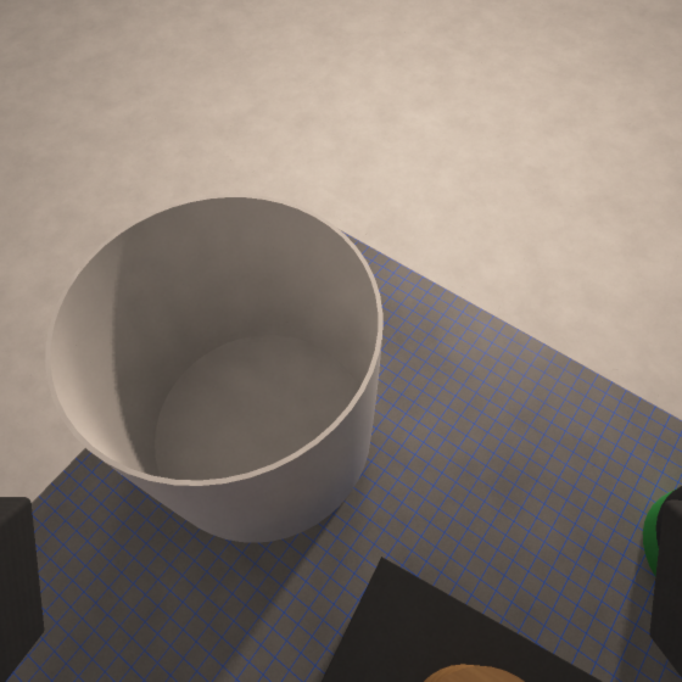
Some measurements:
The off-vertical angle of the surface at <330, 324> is 1 degree.
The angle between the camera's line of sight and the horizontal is 61 degrees.
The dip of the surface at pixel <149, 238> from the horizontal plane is 90 degrees.
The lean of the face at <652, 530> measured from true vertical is 1 degree.
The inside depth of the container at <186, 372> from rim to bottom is 5 inches.
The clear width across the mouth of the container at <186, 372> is 5 inches.
